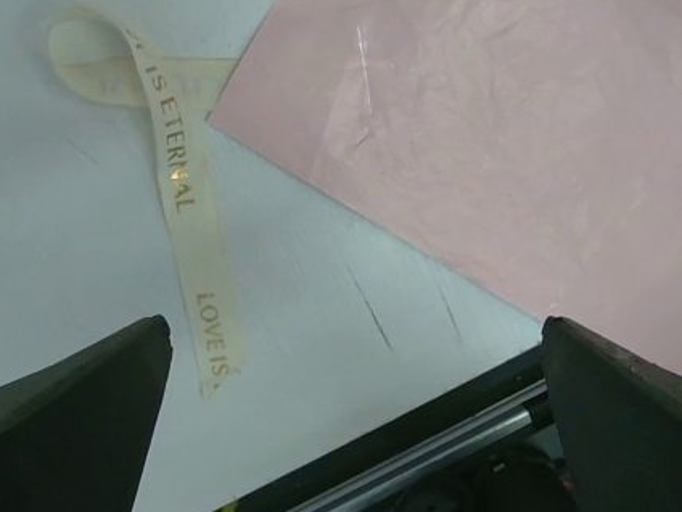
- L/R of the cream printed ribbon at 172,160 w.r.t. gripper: left
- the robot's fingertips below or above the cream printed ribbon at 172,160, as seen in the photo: below
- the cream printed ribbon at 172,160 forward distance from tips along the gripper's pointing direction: 15 centimetres
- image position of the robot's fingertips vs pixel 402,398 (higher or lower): higher
